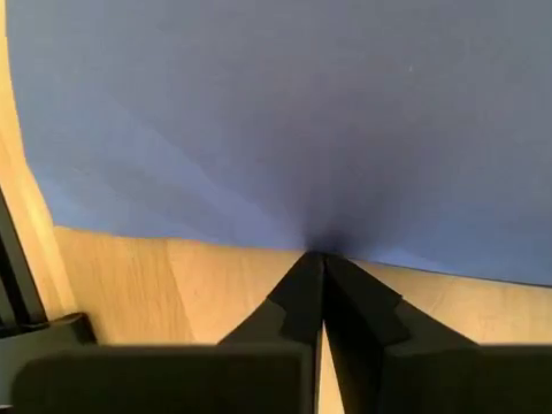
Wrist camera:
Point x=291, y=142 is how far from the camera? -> 10.4 centimeters.
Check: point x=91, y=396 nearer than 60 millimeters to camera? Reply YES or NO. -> YES.
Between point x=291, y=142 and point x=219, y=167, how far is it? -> 2.3 centimeters.
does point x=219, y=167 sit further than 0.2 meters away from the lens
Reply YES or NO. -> NO.
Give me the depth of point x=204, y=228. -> 11.5 centimeters.
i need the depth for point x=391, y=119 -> 9.7 centimeters.
